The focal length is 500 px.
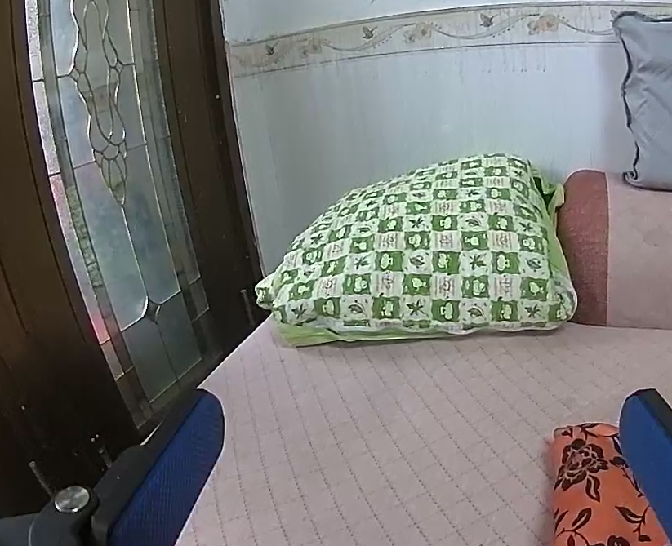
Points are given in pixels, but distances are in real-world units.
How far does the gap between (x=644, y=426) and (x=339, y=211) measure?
2.944 feet

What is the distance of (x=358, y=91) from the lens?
4.053 feet

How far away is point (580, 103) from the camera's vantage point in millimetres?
984

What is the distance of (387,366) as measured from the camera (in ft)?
2.62

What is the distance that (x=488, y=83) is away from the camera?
3.517ft

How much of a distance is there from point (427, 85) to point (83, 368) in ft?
3.34

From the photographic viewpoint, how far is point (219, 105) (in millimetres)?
1293

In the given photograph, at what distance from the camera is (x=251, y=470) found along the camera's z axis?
24.40 inches

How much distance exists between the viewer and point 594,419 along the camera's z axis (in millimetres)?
597

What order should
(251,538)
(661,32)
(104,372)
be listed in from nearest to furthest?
(251,538), (661,32), (104,372)

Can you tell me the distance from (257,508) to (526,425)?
36.6 centimetres

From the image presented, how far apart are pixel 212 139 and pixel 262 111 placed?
0.620 ft

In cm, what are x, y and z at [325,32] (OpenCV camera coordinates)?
(-4.5, -62.7, 120.9)

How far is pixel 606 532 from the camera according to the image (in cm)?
36.2

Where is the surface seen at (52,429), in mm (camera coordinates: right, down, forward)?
(-588, 317, 869)

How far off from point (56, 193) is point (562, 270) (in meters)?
0.99

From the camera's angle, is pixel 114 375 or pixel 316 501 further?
pixel 114 375

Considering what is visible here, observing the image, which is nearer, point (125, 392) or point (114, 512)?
point (114, 512)

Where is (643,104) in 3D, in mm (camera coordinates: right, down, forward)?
(609, -340, 827)

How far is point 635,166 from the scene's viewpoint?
34.24 inches

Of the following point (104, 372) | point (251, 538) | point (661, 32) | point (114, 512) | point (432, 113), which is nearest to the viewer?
point (114, 512)

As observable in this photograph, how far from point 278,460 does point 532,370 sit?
406 mm
